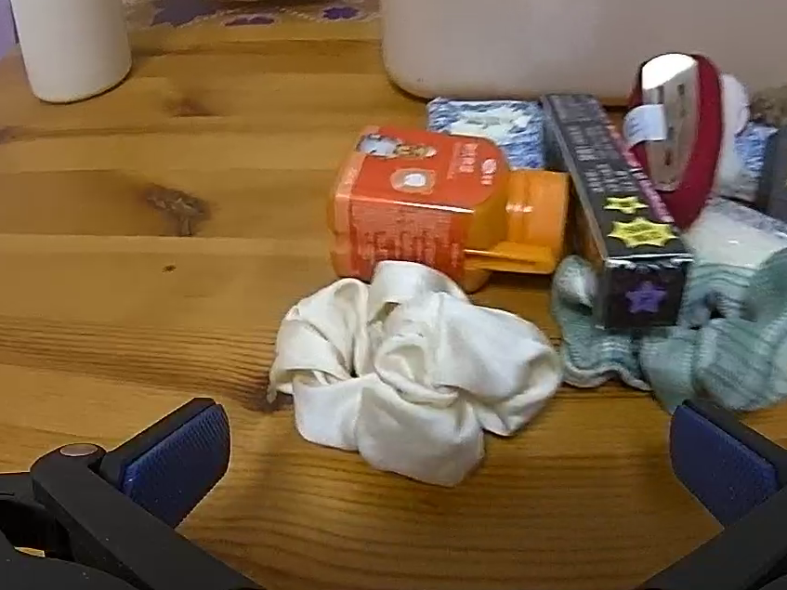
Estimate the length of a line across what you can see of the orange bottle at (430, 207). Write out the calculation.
Physical size ≈ 7.7 cm
Opposite edges: (333, 197), (565, 222)
Size in pixels = sqrt((565 - 333)^2 + (222 - 197)^2) = 233 px
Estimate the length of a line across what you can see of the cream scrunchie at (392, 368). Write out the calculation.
Physical size ≈ 7.1 cm
Opposite edges: (290, 310), (512, 432)
Size in pixels = sqrt((512 - 290)^2 + (432 - 310)^2) = 253 px
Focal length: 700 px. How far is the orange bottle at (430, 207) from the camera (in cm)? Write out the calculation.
Distance = focal length * physical size / size in pixels = 700 * 7.7 / 233 = 23.1 cm
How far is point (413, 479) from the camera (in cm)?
18.5
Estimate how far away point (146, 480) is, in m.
0.101
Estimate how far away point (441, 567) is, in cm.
16.4
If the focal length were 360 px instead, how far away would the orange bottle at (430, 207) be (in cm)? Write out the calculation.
Distance = focal length * physical size / size in pixels = 360 * 7.7 / 233 = 11.9 cm
